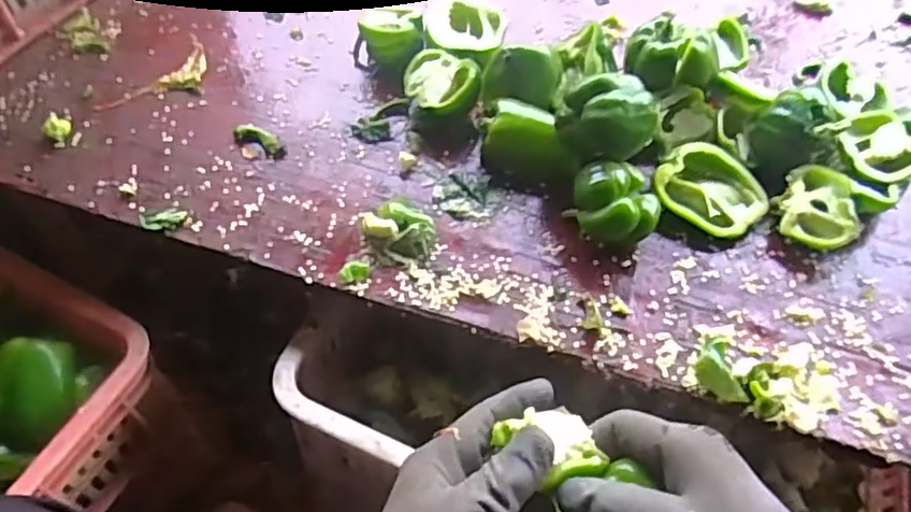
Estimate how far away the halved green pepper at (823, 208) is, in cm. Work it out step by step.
Opposite edges: (777, 226), (863, 226)
Real size ≈ 7.1 cm
Size in the image = 863 - 777 = 86 px
Focal length ≈ 670 px
Depth = focal length · real size / size in the image = 670 · 7.1 / 86 = 55.3 cm
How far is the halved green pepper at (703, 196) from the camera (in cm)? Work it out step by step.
Opposite edges: (669, 153), (749, 229)
Real size ≈ 9.2 cm
Size in the image = √((749 - 669)² + (229 - 153)²) = 110 px
Depth = focal length · real size / size in the image = 670 · 9.2 / 110 = 56.0 cm
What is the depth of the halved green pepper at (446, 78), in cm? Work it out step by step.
Opposite edges: (402, 82), (481, 82)
Real size ≈ 7.1 cm
Size in the image = 481 - 402 = 79 px
Depth = focal length · real size / size in the image = 670 · 7.1 / 79 = 60.2 cm
